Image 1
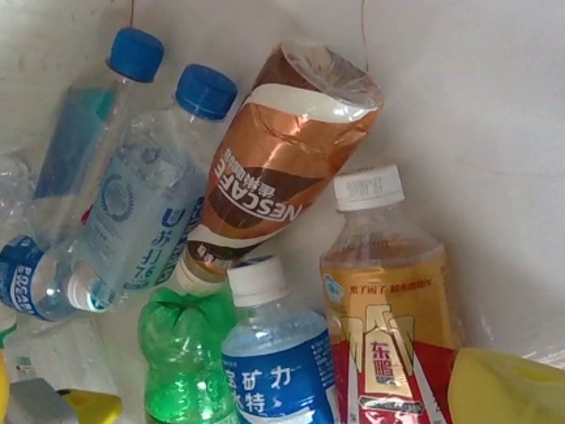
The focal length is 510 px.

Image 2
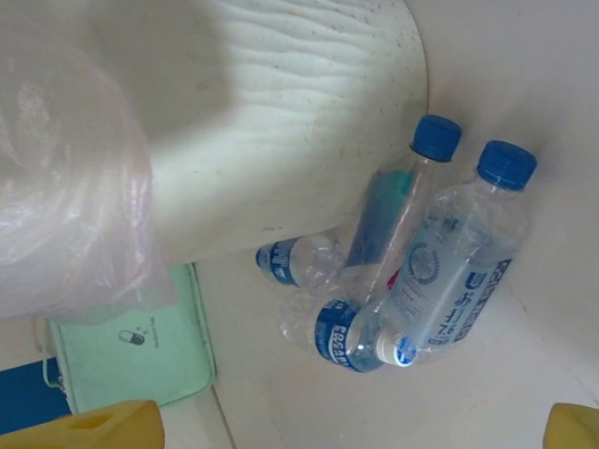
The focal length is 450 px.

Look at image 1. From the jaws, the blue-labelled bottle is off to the left as seen in the photo.
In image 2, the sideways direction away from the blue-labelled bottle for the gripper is left.
